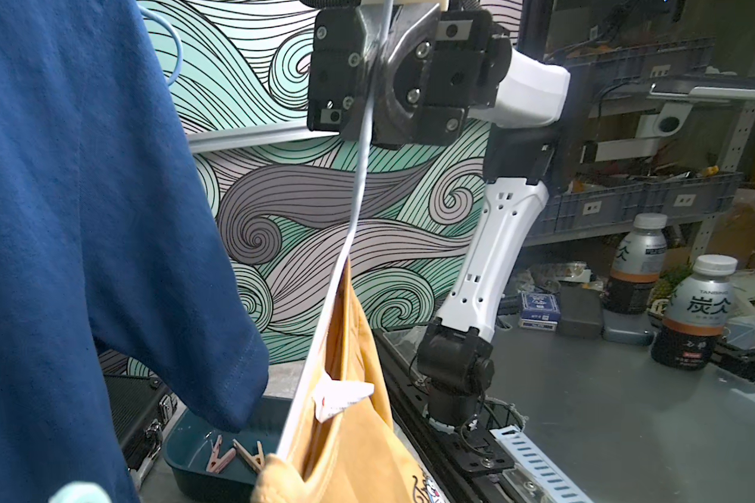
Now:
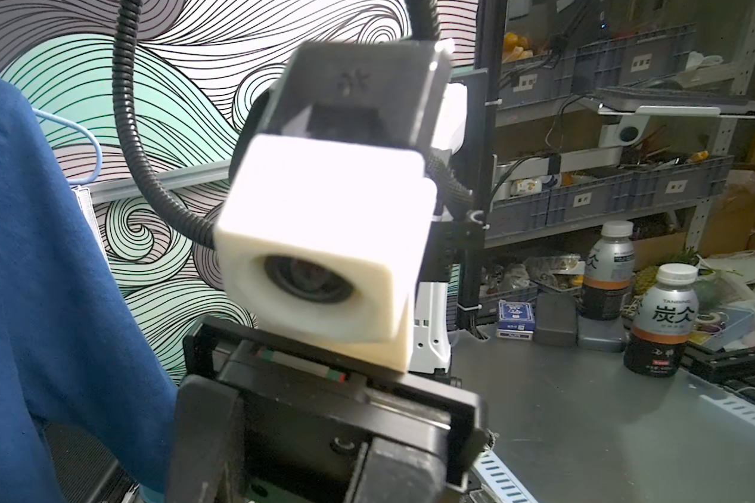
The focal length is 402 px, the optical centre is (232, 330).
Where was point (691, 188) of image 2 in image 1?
[699, 203]
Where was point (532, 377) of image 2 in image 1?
[558, 365]
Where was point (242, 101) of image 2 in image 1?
[280, 65]
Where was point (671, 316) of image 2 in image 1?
[707, 307]
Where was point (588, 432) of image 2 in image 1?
[619, 419]
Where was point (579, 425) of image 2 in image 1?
[610, 412]
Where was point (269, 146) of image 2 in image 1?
moved
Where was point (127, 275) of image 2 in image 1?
hidden
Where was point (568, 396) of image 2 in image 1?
[596, 384]
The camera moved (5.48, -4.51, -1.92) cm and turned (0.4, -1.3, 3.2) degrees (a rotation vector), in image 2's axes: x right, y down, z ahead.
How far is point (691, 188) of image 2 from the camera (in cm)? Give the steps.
Same point in image 1: (699, 203)
Lens distortion: small, but non-square pixels can throw off triangulation
Depth by eye ≈ 151.1 cm
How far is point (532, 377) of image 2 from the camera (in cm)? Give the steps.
Same point in image 1: (558, 365)
Lens distortion: small
Without the rotation = (558, 365) rotated by (-0.4, 1.3, -3.2) degrees = (575, 350)
Disparity in x = 575 − 532 = 43 px
Pixels from centre = 575 − 232 = 343 px
Depth = (focal length × move right − pixels from centre × move ahead) / disparity = (402 × 5.48 − 343 × (-1.92)) / 43 = (2202.96 − (-658.56)) / 43 = 2861.52 / 43 = 66.5 cm
